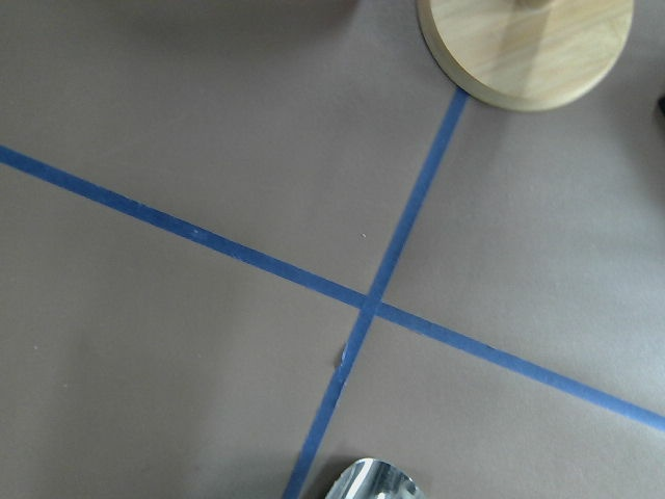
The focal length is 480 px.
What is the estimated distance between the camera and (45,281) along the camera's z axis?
0.959 ft

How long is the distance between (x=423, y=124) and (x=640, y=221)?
170mm

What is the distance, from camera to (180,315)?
0.989ft

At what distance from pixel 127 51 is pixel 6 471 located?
0.268m

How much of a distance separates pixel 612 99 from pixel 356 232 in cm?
20.3

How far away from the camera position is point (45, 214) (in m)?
0.292

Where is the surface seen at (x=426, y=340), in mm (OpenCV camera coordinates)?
(62, 62, 320)

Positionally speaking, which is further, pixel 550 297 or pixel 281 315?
pixel 550 297

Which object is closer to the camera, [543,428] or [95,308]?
[95,308]

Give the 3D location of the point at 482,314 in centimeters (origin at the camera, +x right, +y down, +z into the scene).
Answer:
(10.0, 4.5, 32.4)

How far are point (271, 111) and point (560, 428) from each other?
0.951 feet

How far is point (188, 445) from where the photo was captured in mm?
303

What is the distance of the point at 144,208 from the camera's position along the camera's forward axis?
299mm

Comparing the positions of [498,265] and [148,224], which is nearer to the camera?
[148,224]

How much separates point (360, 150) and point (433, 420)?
0.186 metres

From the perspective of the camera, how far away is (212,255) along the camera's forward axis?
0.996 ft

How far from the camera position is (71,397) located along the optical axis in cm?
29.4

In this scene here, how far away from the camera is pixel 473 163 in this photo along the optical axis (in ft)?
1.058

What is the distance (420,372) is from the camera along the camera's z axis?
0.319 meters

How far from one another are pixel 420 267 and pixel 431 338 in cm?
4.8

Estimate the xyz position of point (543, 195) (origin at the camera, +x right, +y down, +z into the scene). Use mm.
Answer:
(144, -36, 328)
